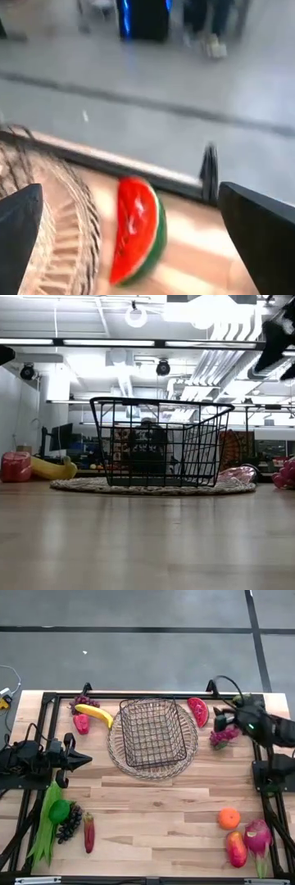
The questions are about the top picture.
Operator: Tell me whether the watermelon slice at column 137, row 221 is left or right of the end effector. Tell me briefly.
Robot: Right for the watermelon slice at column 137, row 221.
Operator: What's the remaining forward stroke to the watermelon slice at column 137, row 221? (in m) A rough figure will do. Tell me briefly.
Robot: Approx. 0.18 m.
